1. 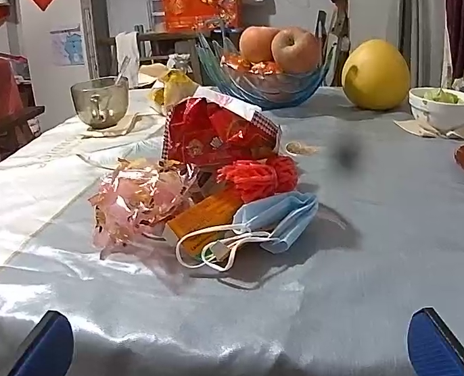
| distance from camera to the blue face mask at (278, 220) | 33.3 centimetres. |
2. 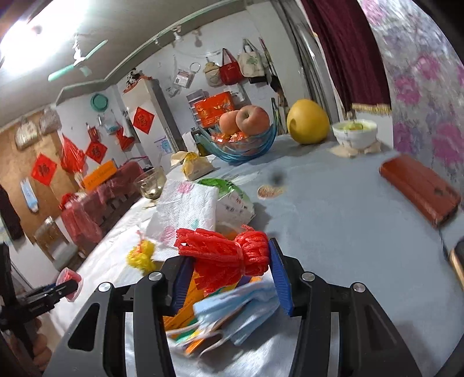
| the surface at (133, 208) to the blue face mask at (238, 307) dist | 49.2 centimetres. |
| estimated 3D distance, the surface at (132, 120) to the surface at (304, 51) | 250.4 centimetres. |
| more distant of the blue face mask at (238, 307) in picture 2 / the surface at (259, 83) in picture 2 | The surface at (259, 83) in picture 2. |
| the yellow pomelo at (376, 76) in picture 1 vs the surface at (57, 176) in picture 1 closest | The surface at (57, 176) in picture 1. |
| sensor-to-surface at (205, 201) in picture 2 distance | 19.7 centimetres. |
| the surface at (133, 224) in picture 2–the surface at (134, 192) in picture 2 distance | 155.9 centimetres. |
